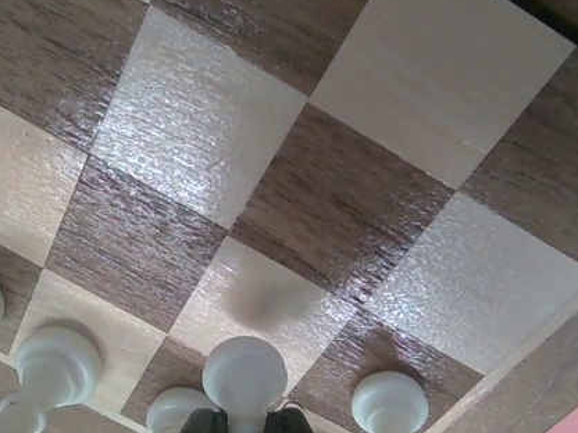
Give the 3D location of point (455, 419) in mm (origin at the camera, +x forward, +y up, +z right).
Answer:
(120, -45, 36)

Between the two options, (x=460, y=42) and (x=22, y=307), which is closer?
(x=460, y=42)

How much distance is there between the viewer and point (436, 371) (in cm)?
11.5

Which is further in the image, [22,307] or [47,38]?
[22,307]

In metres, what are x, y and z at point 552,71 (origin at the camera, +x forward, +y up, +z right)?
(0.089, 0.022, 0.041)

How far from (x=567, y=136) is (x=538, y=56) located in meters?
0.014

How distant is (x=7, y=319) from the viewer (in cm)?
12.0

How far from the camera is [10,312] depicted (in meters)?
0.119

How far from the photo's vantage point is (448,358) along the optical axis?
0.373 feet

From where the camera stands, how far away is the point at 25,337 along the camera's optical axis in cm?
12.2

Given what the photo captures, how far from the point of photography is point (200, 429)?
7.5 centimetres

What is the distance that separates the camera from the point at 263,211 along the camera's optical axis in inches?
4.07

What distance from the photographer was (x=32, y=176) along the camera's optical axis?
0.343 ft

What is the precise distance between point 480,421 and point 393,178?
0.060 m

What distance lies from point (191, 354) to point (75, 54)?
0.067 metres

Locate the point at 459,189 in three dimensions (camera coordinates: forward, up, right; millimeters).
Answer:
(98, 5, 30)

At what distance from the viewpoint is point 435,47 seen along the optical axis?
0.089 m

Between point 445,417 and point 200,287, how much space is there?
6.1 cm

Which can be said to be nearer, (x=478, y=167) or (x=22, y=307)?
(x=478, y=167)

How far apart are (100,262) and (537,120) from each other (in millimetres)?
86

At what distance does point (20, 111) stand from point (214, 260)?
0.152 ft
